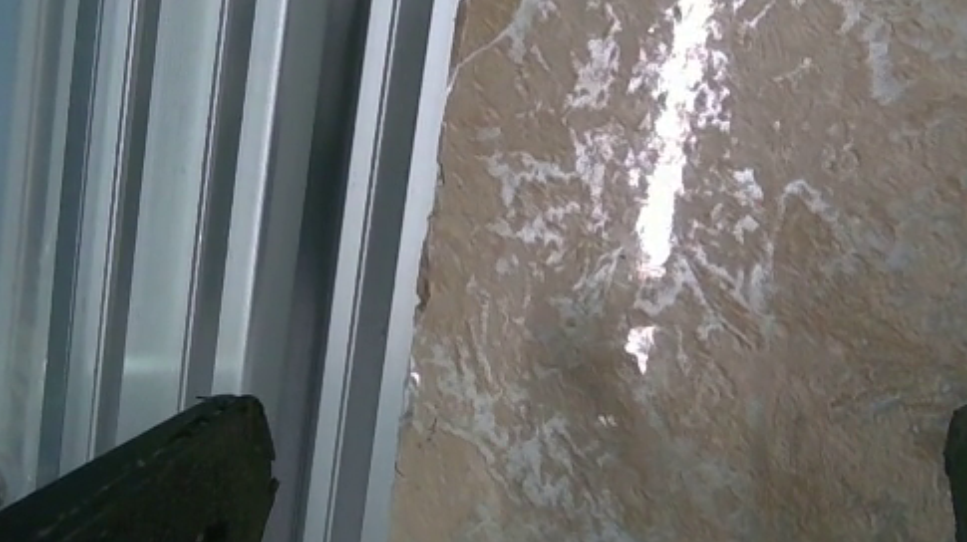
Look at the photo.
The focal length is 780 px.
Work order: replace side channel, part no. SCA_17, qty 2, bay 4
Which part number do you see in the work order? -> Part no. SCA_17
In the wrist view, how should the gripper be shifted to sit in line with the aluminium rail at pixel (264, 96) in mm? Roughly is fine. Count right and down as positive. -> -67, -19
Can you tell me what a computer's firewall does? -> It filters network traffic to block unwanted or unsafe connections.
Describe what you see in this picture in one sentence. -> Long silvery ridged strips lie along the left beside a rough brown surface with pale worn patches and a bright streak of glare, and dark gripper fingers show at the bottom corners.
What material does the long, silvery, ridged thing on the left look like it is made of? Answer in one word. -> Metal
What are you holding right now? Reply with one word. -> Nothing
